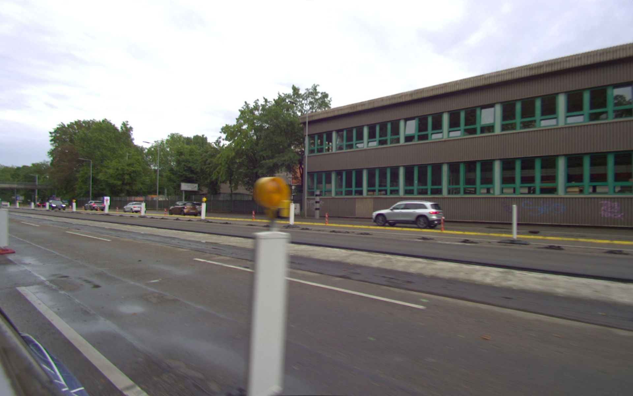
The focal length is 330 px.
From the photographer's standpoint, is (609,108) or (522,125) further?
(522,125)

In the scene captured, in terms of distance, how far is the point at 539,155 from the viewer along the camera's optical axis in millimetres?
21564

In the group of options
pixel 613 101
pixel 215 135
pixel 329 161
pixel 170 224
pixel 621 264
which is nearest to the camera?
pixel 621 264

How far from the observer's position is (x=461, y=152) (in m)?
24.6

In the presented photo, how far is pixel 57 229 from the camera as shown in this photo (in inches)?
522

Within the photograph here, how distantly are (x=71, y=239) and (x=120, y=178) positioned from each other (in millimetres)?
61610

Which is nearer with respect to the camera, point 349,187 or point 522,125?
point 522,125

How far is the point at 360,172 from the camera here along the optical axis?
36.0 meters

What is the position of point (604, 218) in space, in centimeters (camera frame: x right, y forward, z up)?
(1720, 1931, -124)

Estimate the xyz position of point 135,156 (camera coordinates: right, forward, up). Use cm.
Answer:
(-3543, 6642, 794)

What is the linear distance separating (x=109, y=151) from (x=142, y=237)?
80401 mm

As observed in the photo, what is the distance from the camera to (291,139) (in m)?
36.3

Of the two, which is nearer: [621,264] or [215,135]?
[621,264]

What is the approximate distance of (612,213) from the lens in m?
19.1

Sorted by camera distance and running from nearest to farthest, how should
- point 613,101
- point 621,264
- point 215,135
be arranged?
1. point 621,264
2. point 613,101
3. point 215,135

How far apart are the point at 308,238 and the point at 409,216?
451 inches

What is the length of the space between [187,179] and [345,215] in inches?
1023

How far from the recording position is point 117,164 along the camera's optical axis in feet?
215

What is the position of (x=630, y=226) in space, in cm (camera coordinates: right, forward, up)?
(1798, 1854, -165)

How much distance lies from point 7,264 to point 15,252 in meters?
3.25

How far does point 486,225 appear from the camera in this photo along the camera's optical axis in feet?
65.3

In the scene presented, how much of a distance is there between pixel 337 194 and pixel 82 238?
23.7 m

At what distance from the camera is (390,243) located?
9642mm
